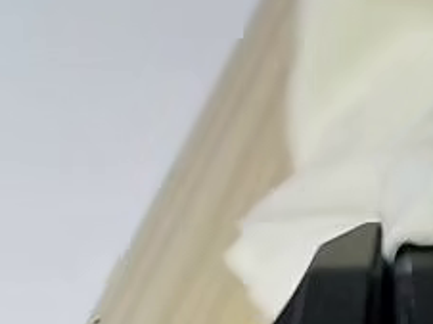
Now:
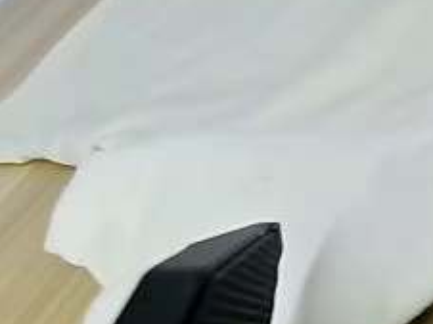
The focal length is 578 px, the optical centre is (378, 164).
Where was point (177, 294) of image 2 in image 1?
on the gripper
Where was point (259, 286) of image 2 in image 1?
on the gripper
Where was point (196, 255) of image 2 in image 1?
on the gripper
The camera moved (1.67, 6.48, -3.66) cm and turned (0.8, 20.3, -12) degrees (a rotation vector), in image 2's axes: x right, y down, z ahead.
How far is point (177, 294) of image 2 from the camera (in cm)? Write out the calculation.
Match in image 1: it moves with the camera, so can't triangulate
Depth by eye ≈ 7.0 cm
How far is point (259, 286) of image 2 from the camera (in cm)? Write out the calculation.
Match in image 1: it moves with the camera, so can't triangulate
Depth by eye ≈ 8.7 cm
